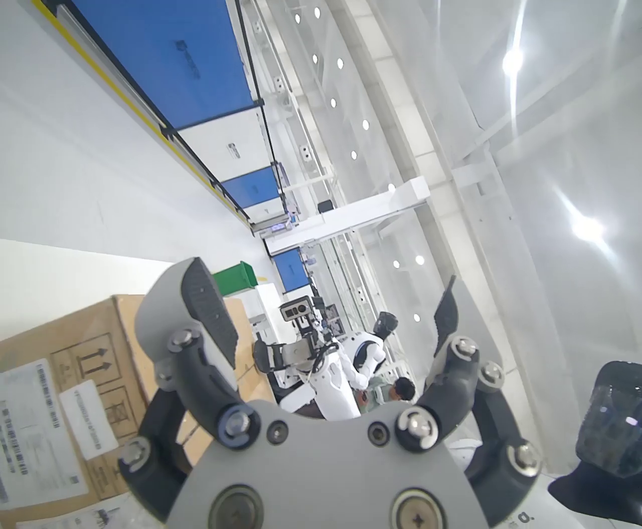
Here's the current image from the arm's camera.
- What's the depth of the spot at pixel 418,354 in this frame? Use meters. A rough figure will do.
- Roughly 6.61 m.
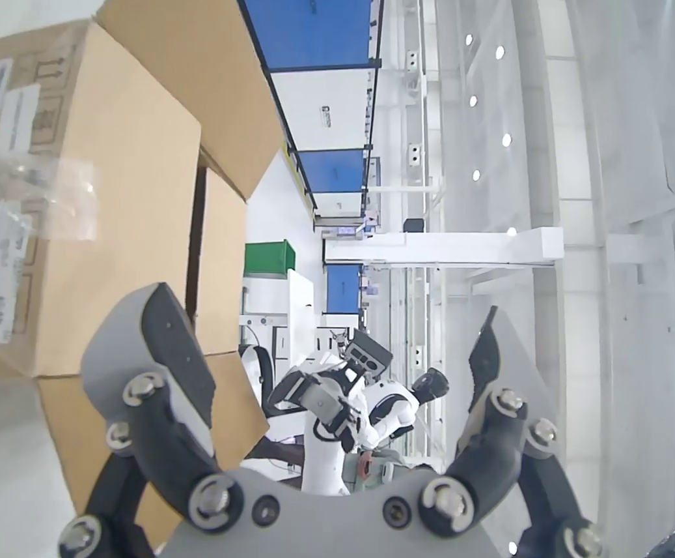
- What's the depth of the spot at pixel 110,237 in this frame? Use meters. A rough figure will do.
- Roughly 0.21 m.
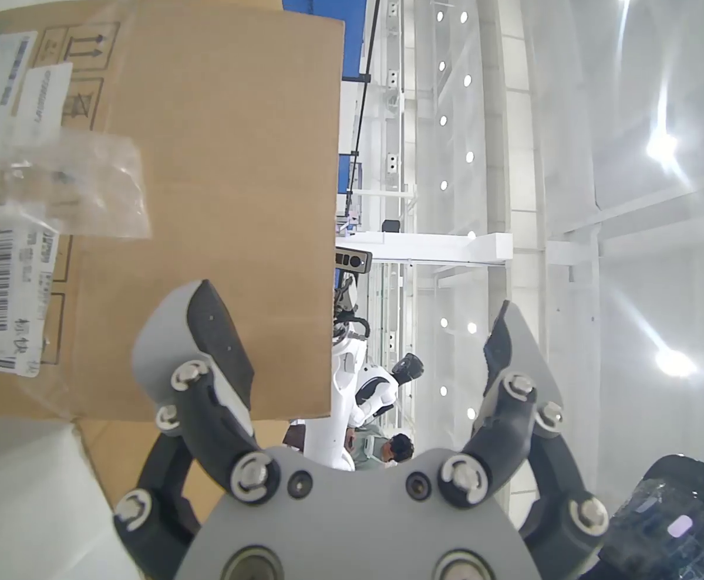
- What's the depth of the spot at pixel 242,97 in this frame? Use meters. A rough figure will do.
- Roughly 0.15 m.
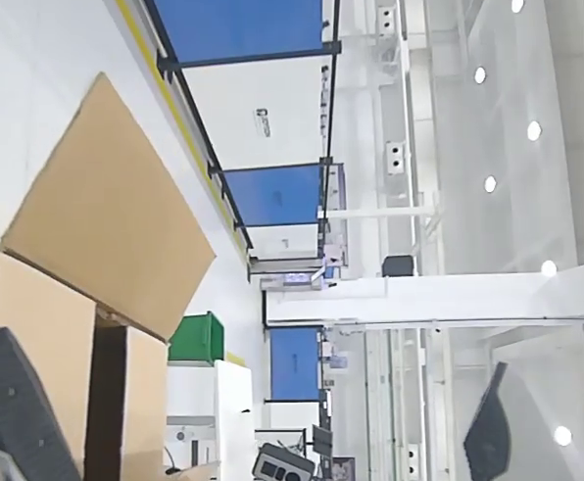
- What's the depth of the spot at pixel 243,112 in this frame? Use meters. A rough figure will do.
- Roughly 3.68 m.
